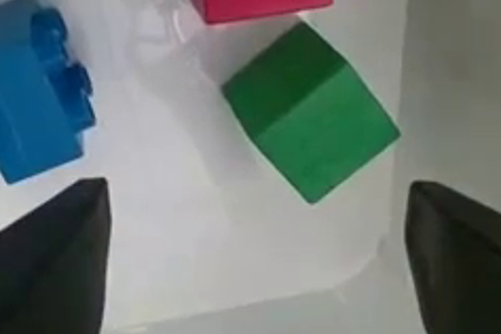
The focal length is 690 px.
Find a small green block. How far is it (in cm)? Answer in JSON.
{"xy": [318, 125], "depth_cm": 17.5}
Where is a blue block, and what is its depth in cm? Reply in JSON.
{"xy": [17, 81], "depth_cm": 15.0}
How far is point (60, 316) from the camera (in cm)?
7.8
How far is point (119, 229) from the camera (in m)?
0.21
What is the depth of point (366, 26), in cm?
19.8
